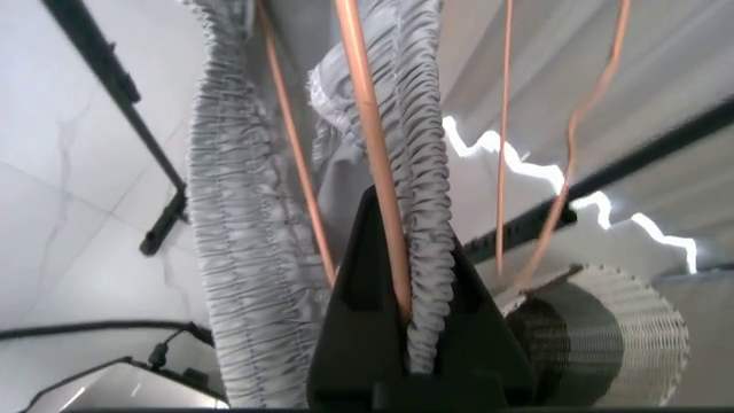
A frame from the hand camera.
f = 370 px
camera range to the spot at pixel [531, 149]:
51.5 inches
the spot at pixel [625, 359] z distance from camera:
34.7 inches
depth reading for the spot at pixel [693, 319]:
47.0 inches
